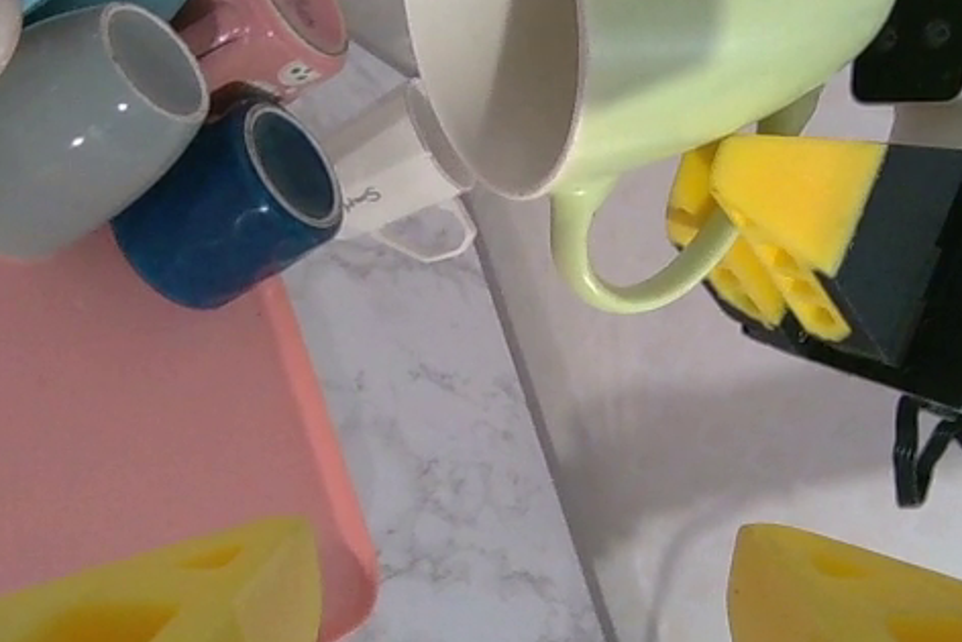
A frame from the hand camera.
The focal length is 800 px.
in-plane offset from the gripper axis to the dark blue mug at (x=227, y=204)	left by 5.7 in, down by 2.7 in
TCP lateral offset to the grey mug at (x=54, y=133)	left by 7.0 in
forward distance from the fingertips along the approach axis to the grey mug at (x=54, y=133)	8.6 in
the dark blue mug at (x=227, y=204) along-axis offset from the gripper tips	11.1 in
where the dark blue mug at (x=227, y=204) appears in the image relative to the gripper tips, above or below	above
